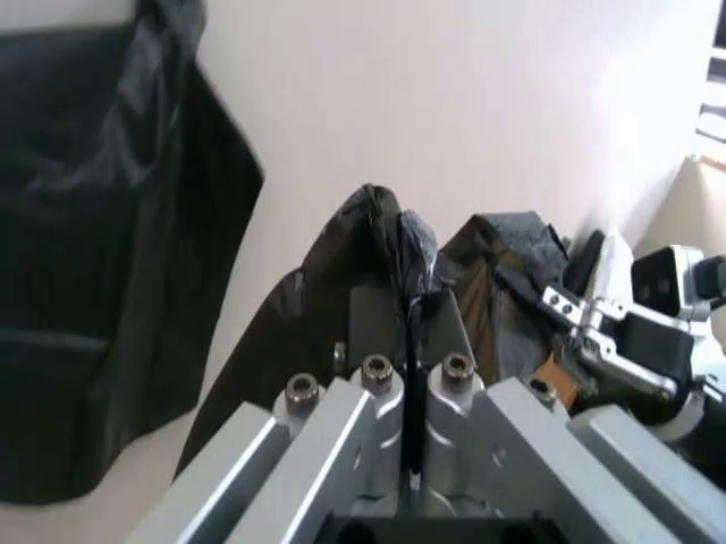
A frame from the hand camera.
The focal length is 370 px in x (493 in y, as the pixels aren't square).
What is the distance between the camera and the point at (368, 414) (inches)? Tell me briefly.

About 3.2 inches.

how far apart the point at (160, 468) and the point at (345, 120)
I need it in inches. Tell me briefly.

Approximately 20.0 inches.

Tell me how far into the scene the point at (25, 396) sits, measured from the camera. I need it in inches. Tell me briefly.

About 13.2 inches.

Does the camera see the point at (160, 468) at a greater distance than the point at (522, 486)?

yep

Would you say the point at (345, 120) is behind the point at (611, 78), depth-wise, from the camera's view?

nope

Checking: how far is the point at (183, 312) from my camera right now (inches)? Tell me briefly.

About 18.2 inches.

